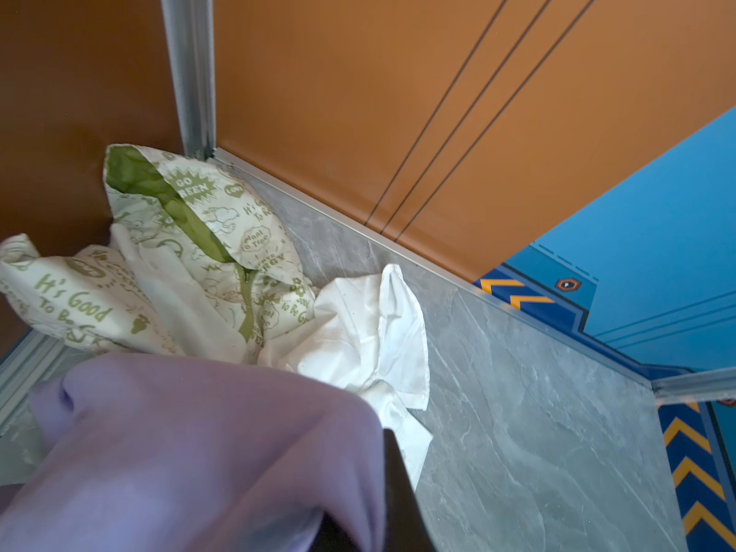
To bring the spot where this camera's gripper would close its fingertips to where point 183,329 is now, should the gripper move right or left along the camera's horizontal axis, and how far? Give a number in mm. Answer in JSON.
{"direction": "left", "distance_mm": 213}

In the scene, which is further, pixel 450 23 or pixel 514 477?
pixel 514 477

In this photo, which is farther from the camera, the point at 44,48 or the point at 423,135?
the point at 423,135

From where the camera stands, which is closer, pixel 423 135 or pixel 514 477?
pixel 423 135

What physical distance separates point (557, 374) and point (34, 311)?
32.42 inches

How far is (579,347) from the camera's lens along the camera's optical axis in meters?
0.72

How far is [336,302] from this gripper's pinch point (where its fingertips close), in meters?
0.39

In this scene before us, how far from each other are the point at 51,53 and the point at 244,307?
30.0 cm

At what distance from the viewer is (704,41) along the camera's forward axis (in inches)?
11.79

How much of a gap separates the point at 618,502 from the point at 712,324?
0.37 metres

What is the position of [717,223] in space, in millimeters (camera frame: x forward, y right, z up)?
(436, 510, 72)

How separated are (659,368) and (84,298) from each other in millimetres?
1113

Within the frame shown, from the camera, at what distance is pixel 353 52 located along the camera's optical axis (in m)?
0.40

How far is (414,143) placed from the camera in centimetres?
47.6

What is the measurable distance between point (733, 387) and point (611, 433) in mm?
307

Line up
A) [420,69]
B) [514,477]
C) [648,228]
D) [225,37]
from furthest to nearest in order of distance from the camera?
[514,477], [648,228], [225,37], [420,69]

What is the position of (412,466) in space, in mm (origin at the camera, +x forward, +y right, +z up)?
(470, 68, -269)

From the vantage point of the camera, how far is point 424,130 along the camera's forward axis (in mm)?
455

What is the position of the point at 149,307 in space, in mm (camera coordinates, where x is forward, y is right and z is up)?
(343, -239, -32)

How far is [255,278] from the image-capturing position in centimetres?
47.8

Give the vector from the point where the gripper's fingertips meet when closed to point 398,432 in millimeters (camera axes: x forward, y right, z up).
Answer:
(373, 46, -171)

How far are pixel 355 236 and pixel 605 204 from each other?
1.365 feet

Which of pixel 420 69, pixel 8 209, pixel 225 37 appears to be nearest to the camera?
pixel 8 209

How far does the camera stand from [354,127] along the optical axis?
1.591 ft

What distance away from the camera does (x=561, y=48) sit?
0.34 metres

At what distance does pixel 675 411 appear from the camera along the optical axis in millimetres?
767

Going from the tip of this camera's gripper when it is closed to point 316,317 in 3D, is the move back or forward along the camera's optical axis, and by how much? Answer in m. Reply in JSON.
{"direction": "forward", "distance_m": 0.363}
